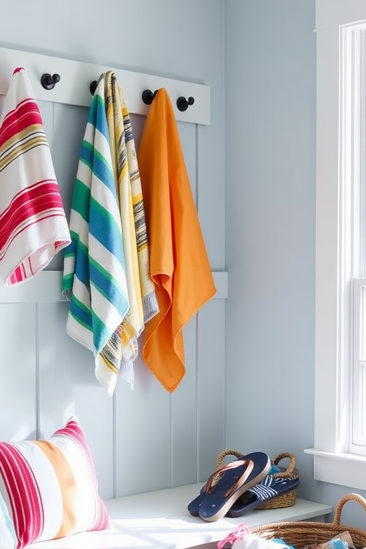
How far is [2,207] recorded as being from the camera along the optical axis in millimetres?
2715

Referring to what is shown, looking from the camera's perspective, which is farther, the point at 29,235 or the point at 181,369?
the point at 181,369

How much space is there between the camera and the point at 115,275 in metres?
2.90

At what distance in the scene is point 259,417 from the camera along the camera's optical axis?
11.2 feet

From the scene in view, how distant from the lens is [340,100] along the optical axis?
3116mm

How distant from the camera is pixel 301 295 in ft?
10.6

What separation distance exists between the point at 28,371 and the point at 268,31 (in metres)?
1.48

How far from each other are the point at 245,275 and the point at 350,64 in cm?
82

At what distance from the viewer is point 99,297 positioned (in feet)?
9.47

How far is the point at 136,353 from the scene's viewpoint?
10.1 feet

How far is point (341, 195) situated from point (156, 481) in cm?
119

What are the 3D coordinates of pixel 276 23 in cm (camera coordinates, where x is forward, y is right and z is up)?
(336, 32, 87)

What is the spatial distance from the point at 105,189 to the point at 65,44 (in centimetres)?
51

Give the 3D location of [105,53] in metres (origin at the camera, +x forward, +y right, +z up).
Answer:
(3.18, -0.26, 0.74)

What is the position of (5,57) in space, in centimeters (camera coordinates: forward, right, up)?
(287, -54, 65)

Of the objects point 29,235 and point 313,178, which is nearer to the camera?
point 29,235

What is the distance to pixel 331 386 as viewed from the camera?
3130 millimetres

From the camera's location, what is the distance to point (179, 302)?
3.15 meters

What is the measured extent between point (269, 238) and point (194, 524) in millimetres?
1081

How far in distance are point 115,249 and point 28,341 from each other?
399mm

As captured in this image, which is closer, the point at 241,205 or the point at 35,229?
the point at 35,229
